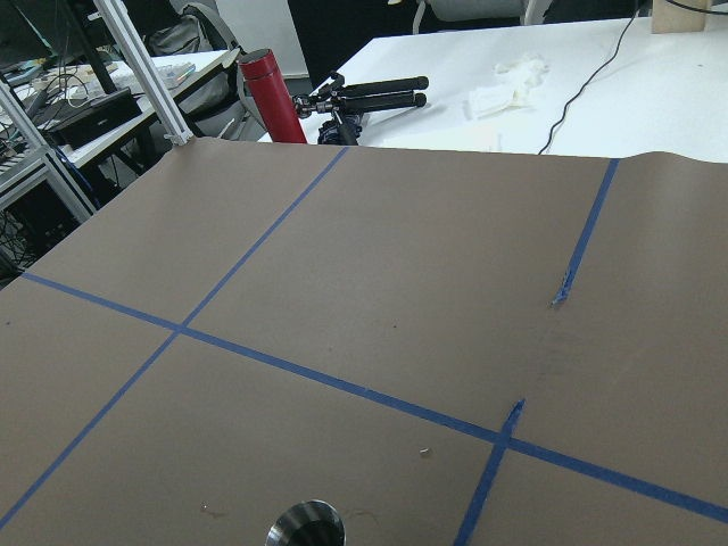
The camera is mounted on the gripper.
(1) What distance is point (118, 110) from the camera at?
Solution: About 61.1in.
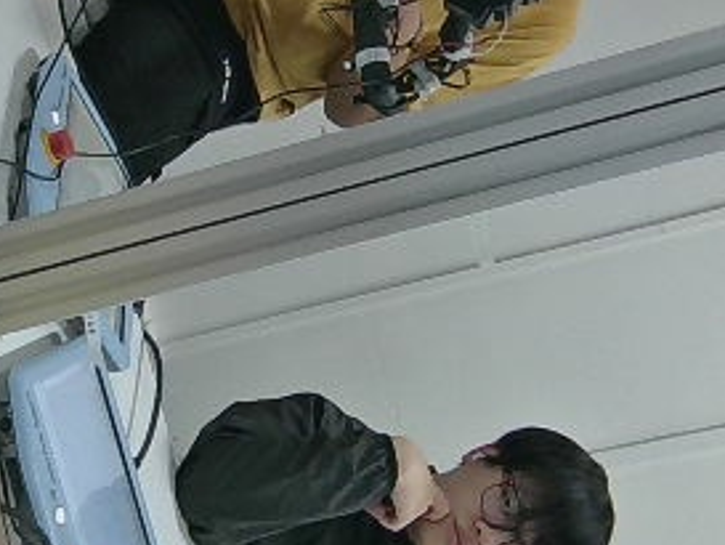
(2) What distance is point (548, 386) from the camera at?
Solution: About 102.4in.
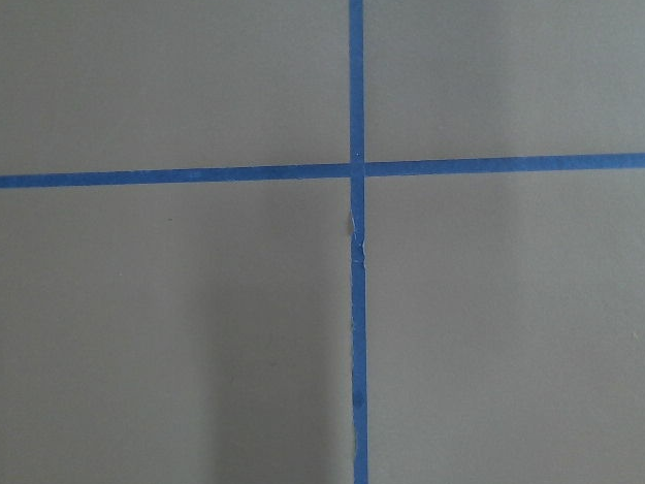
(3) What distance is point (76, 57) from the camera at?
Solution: About 14.5in.
